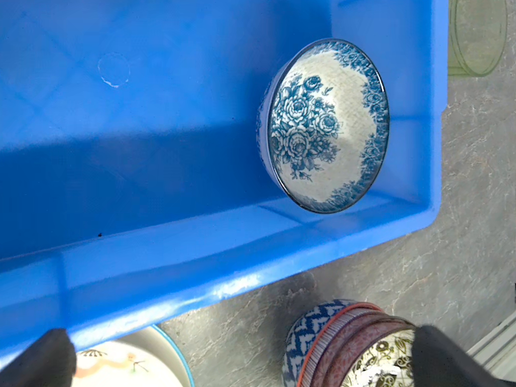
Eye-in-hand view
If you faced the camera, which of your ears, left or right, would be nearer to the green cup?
left

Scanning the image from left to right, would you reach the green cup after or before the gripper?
after

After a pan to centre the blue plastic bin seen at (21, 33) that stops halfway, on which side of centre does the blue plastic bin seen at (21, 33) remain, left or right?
left

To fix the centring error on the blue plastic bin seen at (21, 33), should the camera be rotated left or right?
left

